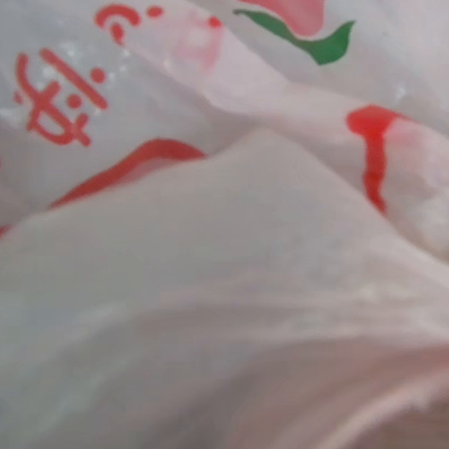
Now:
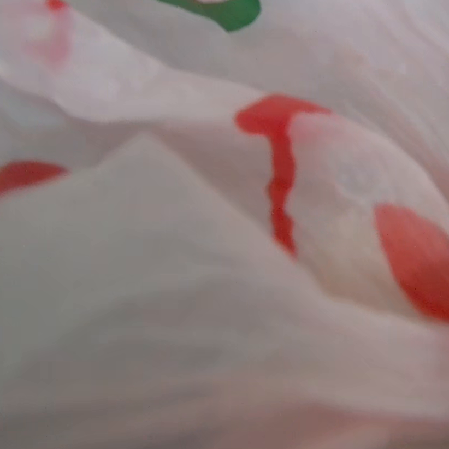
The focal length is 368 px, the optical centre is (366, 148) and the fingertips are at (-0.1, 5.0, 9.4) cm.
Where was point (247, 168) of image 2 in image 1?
[344, 161]
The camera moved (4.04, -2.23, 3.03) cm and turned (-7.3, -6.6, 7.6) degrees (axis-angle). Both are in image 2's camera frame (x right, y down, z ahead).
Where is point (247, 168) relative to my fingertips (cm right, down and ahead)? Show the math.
In image 1: (344, 161)
Lens distortion: small
Corrected for the turn = (344, 161) rotated by (7.3, 6.6, -7.6) degrees = (385, 114)
Shift in x = 385 - 247 = 138 px
Pixels from centre = 385 - 366 = 19 px
Depth = (focal length * move right - pixels from centre * move ahead) / shift = (368 * 4.04 - 19 * 3.03) / 138 = (1486.72 - 57.57) / 138 = 1429.15 / 138 = 10.4 cm
Right of the camera = (x - centre x) * depth / focal length = (247 - 366) * 10.4 / 368 = -3.4 cm
Down from the camera = (y - centre y) * depth / focal length = (168 - 148) * 10.4 / 368 = 0.6 cm
Offset = (right, down, depth) - fingertips = (-3.4, 0.6, 10.4) - (-0.1, 5.0, 9.4) = (-3.3, -4.4, 1.0) cm
If I closed now, would that point be between the fingertips? no
